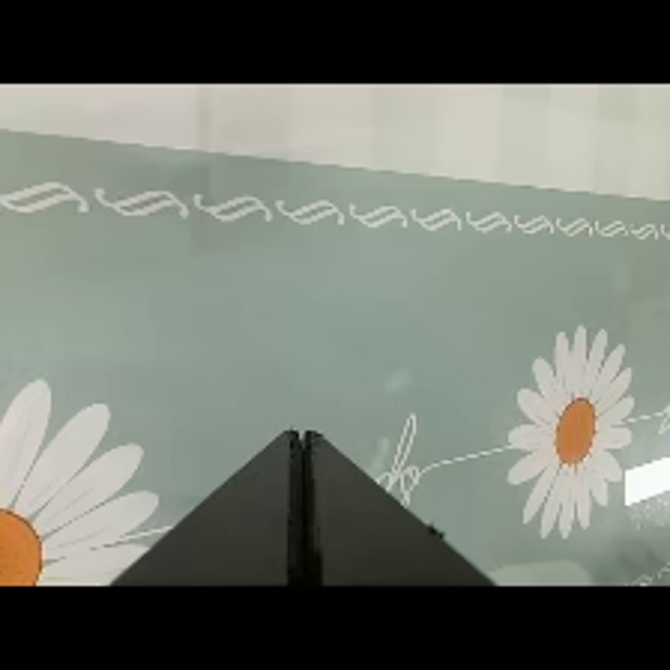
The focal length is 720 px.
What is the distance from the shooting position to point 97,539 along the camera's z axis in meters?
0.245

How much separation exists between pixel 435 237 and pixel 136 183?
0.143 m

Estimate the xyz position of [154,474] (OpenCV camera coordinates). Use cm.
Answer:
(-5.6, 4.5, 25.6)

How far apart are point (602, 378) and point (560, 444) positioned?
50 millimetres

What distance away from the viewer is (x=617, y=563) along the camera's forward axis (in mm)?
454

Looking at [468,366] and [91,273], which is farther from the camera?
[468,366]

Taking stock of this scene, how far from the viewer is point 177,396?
0.847ft

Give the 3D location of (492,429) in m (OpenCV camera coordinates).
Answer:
(0.091, 0.042, 0.365)

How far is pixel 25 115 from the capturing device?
0.715 ft

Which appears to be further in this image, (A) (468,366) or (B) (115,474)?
(A) (468,366)

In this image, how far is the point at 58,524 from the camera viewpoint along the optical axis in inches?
9.32

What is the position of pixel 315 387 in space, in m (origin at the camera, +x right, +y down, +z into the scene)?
(0.001, 0.017, 0.295)

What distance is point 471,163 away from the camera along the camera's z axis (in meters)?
0.334

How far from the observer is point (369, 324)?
12.14 inches

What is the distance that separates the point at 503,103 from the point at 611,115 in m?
0.091

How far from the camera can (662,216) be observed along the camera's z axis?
1.436 feet

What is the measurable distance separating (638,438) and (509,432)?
128mm

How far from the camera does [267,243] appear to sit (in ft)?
0.898

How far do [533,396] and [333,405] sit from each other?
0.136 meters

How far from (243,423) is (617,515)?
0.286 meters
